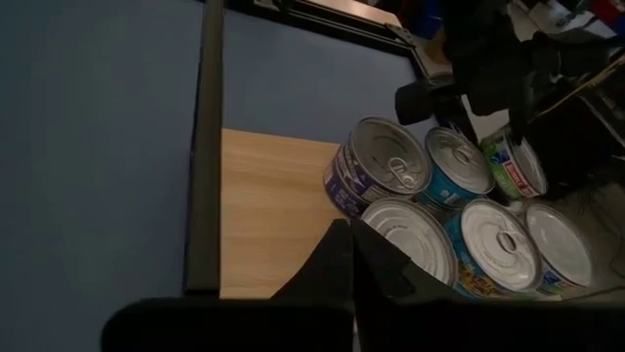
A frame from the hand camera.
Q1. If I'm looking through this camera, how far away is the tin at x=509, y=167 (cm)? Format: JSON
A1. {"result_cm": 32.8}

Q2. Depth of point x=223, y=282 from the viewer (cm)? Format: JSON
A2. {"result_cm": 23.2}

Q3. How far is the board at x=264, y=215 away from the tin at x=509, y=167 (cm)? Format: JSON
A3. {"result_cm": 25.5}

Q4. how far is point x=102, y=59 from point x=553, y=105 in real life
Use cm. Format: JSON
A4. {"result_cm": 236.8}

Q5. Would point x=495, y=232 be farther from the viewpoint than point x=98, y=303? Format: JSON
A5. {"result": true}

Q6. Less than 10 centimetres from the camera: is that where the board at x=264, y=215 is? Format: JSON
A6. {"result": false}

